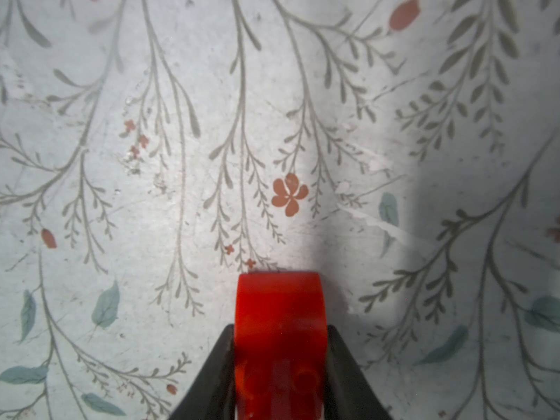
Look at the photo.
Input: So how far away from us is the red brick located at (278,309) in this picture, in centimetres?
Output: Approximately 8.1 cm.
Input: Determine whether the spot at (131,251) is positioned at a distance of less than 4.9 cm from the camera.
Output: No.
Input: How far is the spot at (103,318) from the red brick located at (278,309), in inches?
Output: Approximately 3.5 in.
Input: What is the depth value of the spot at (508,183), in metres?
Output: Approximately 0.084 m.
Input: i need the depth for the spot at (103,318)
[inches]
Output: Approximately 4.3 in.
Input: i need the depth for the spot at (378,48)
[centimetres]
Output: Approximately 7.3 cm.
